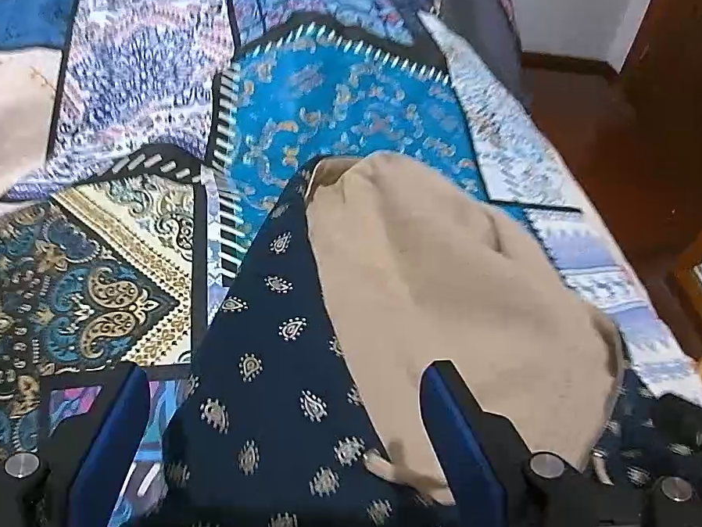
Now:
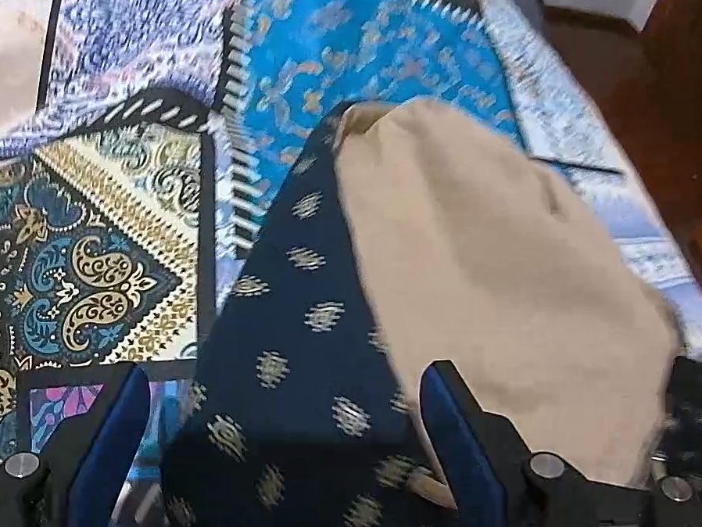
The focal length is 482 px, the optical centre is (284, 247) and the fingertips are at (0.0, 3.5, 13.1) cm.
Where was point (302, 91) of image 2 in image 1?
[281, 147]
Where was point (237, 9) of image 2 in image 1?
[225, 74]
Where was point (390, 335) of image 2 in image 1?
[347, 344]
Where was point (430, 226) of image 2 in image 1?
[387, 260]
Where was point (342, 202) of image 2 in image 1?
[311, 240]
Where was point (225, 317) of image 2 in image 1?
[213, 328]
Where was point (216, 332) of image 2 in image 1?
[207, 339]
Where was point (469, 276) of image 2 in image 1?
[420, 301]
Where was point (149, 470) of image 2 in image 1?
[152, 453]
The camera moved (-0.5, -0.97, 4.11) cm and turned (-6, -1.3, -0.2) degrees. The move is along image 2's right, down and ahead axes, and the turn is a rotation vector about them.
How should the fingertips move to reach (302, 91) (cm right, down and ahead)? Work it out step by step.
Match in image 1: (281, 147)
Lens distortion: small
Corrected for the turn = (281, 147) rotated by (6, 1.3, 0.2) degrees = (292, 93)
Disparity in x = 292 - 302 = -10 px
Pixels from centre = 292 - 284 = 8 px
Depth = (focal length · move right - pixels from centre · move ahead) / disparity = (482 · (-0.5) - 8 · 4.11) / (-10) = (-241 - 32.88) / (-10) = -273.88 / (-10) = 27.4 cm
Right of the camera ≈ 1.0 cm
Down from the camera ≈ -9.2 cm
From the fingertips = (right, down, depth) - fingertips = (1.0, -9.2, 27.4) - (0.0, 3.5, 13.1) = (1.0, -12.7, 14.3) cm
Is that point where the fingertips would close? no
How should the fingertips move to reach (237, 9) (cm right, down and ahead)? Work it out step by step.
Match in image 1: (225, 74)
Lens distortion: too large to triangulate
Depth by eye ≈ 28.3 cm
Right of the camera ≈ -3.1 cm
Down from the camera ≈ -15.3 cm
From the fingertips = (right, down, depth) - fingertips = (-3.1, -15.3, 28.3) - (0.0, 3.5, 13.1) = (-3.1, -18.8, 15.2) cm
Is that point where the fingertips would close? no
